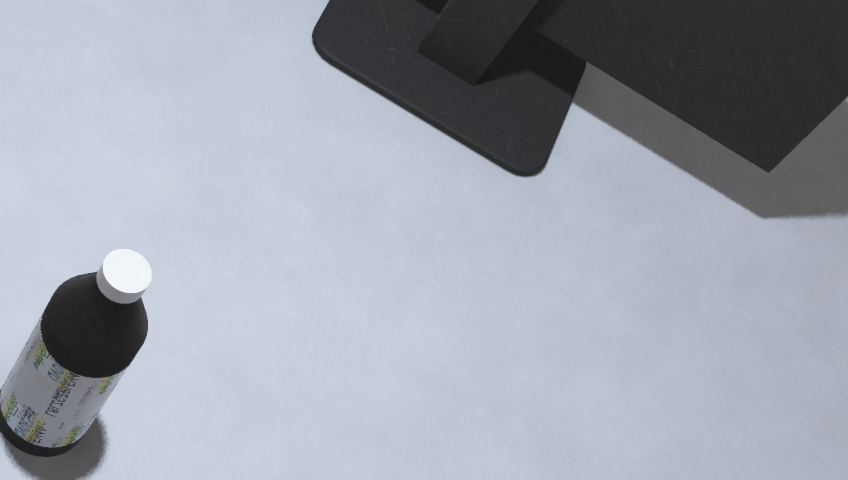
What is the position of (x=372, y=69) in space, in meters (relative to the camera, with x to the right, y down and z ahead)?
(-0.042, -0.138, 1.559)

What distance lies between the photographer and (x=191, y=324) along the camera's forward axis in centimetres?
137.3

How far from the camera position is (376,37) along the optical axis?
157.9 centimetres

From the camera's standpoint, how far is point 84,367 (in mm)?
1173

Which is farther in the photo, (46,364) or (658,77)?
(658,77)

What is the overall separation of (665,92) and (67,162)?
48.9cm

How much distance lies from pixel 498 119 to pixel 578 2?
0.403ft

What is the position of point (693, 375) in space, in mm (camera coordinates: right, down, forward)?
(216, 109, 1548)

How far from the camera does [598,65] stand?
1.571m

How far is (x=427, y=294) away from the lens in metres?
1.477

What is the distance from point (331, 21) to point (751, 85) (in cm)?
34.1

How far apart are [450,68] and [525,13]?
3.86 inches

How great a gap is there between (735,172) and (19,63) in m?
0.633

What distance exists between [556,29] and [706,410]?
328mm

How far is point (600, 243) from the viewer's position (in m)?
1.579

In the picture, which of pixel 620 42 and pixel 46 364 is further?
pixel 620 42

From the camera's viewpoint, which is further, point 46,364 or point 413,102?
point 413,102

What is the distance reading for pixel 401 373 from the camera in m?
1.428

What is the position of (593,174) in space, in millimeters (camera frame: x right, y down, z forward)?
(142, -55, 1616)

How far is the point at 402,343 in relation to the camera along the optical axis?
144.3cm

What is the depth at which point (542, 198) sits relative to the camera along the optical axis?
1578 millimetres
